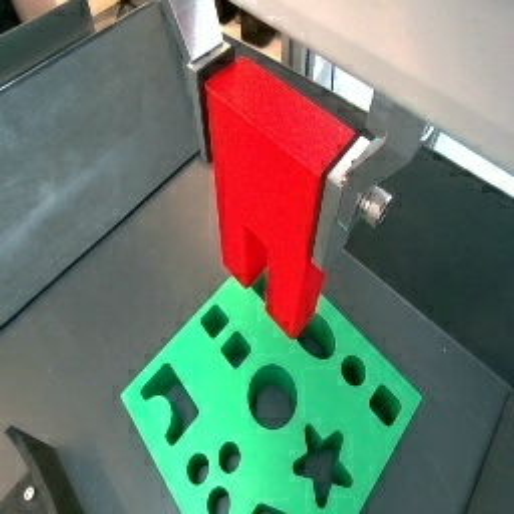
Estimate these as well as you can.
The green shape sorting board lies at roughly 32.4 centimeters from the camera.
